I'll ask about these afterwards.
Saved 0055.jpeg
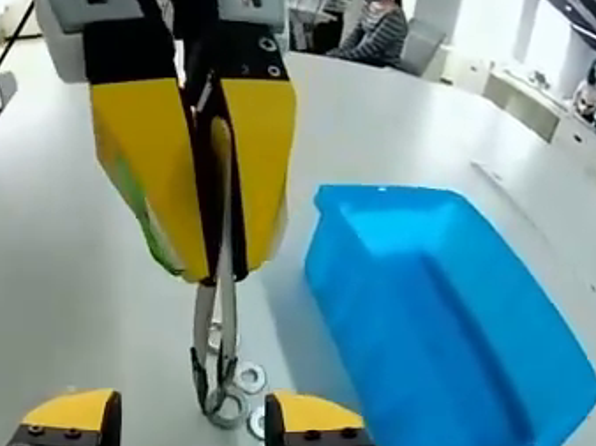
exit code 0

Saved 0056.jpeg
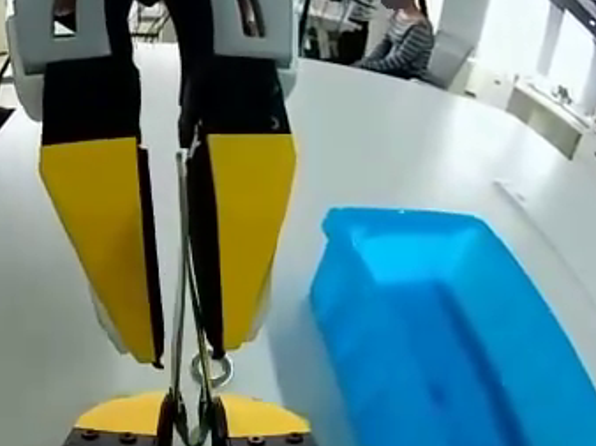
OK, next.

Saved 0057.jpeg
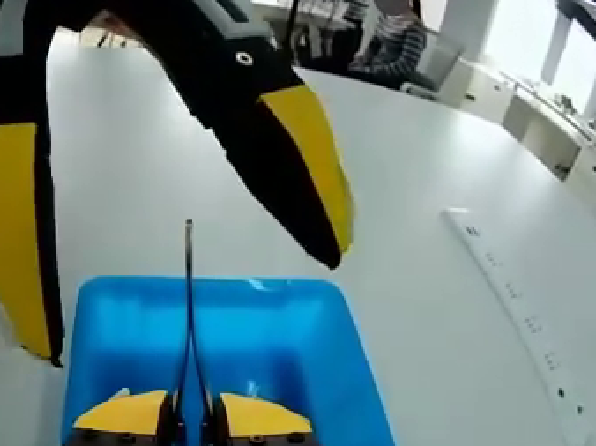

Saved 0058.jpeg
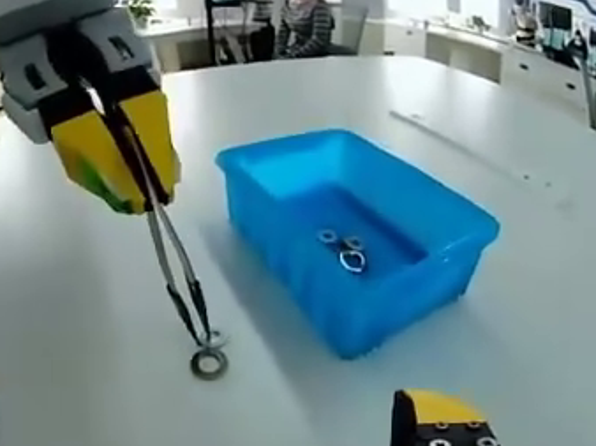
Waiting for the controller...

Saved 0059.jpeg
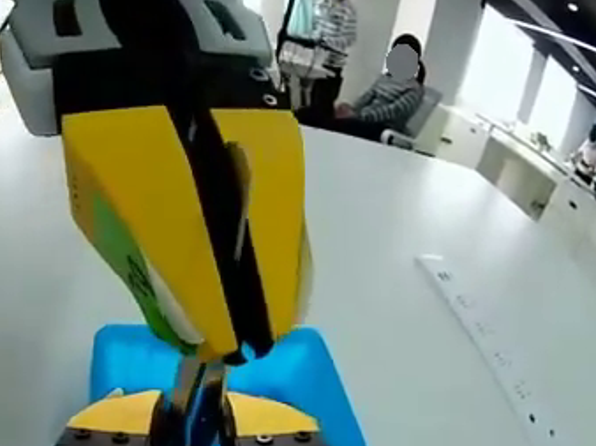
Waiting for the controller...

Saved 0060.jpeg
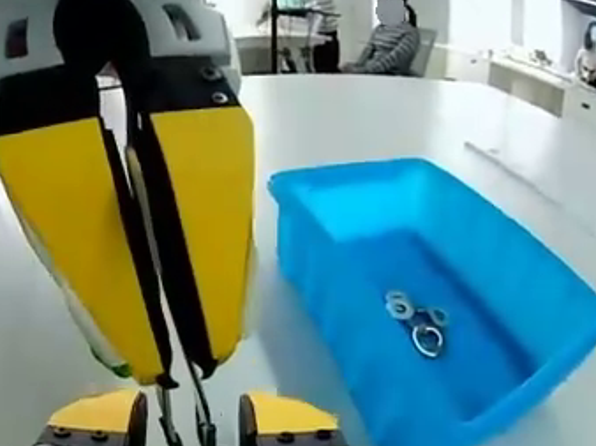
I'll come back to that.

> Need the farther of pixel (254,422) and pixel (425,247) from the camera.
pixel (425,247)
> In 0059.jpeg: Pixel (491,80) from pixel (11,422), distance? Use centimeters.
528.6
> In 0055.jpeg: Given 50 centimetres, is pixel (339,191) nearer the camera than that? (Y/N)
Y
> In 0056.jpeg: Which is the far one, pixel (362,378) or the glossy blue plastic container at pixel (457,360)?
glossy blue plastic container at pixel (457,360)
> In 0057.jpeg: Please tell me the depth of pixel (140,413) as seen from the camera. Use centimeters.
8.5
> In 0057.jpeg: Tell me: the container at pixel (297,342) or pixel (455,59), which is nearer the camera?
container at pixel (297,342)
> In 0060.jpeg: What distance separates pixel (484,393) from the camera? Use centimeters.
15.1
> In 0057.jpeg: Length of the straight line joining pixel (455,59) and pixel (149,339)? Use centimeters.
225.5
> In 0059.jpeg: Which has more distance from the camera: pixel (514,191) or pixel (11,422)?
pixel (514,191)
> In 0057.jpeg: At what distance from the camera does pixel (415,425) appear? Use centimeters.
19.2
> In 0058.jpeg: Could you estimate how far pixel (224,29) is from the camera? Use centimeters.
209.3
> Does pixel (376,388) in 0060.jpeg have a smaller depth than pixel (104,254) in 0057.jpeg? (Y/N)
Y
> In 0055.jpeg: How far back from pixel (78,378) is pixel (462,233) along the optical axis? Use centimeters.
11.5
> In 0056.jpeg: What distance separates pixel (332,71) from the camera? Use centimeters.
68.8
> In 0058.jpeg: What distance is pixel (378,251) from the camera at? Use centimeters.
26.2
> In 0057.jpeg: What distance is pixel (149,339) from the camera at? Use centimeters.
16.7
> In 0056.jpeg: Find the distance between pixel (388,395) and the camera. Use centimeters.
13.1
